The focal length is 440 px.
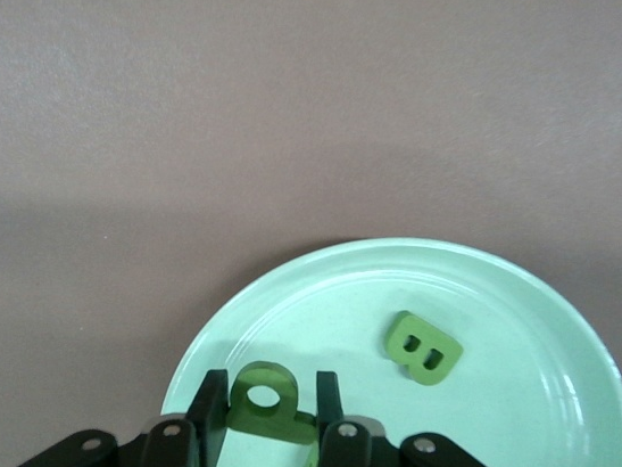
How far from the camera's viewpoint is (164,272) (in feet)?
0.653

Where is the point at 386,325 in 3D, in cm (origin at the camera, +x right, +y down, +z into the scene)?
(3.3, 4.1, 19.6)

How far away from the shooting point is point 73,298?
201mm

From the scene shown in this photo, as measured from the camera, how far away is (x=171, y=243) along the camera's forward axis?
0.198 metres

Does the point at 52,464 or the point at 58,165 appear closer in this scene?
the point at 52,464

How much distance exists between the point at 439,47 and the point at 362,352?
135 mm

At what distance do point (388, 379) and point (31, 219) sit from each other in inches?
7.03

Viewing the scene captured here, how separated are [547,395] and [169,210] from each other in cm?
18.8

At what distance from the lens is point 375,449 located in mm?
116

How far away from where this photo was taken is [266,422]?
148 millimetres

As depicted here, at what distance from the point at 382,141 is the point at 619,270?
0.396 ft

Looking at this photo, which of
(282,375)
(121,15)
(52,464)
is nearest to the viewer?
(52,464)

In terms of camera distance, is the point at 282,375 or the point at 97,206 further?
the point at 97,206

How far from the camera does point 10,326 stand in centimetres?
20.2

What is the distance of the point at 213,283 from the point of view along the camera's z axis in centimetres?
20.0

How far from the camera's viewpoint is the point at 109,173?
0.194m

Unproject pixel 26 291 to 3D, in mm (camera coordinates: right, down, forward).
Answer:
(-133, 27, 200)

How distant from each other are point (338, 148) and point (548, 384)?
5.48 inches

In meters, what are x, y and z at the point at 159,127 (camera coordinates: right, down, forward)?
(-0.066, -0.046, 0.191)

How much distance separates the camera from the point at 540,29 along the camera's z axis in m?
0.187

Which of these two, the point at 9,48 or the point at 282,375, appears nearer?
the point at 282,375

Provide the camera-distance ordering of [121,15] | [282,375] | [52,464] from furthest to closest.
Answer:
[121,15] → [282,375] → [52,464]

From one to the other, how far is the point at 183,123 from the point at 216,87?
21 millimetres
